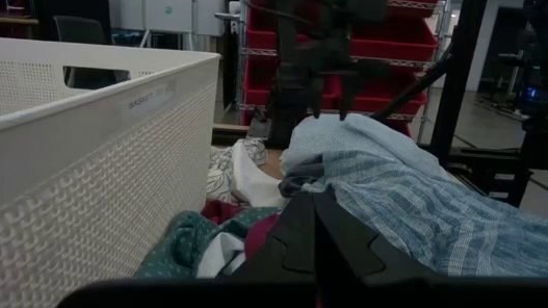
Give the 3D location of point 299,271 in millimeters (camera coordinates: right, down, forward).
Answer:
(5, 21, 60)

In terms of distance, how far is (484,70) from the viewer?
456.3cm

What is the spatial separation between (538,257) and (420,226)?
0.256 feet

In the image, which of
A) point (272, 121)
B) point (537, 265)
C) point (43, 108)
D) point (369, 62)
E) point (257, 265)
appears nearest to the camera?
point (257, 265)

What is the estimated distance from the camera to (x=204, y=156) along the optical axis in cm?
35.5

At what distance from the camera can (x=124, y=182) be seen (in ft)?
0.547

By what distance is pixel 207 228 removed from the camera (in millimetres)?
282

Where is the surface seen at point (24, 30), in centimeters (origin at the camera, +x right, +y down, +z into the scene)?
(-185.1, -91.6, 252.0)

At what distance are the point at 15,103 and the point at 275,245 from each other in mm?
460

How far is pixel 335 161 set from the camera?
0.323 meters

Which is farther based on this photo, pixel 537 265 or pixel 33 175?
pixel 537 265

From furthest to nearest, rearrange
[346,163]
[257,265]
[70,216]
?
1. [346,163]
2. [70,216]
3. [257,265]

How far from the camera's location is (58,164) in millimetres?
113

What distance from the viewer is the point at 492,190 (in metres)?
0.826

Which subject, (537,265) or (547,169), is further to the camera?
(547,169)

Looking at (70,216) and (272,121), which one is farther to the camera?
(272,121)

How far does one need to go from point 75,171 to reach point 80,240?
0.101 ft

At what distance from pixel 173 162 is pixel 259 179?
271 mm

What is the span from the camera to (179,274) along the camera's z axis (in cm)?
21.7

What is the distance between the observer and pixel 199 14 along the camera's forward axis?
309.5cm

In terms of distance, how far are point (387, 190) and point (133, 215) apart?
0.175 m

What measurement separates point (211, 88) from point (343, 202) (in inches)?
7.04

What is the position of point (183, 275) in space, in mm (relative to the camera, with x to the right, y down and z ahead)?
(-59, 79, 221)
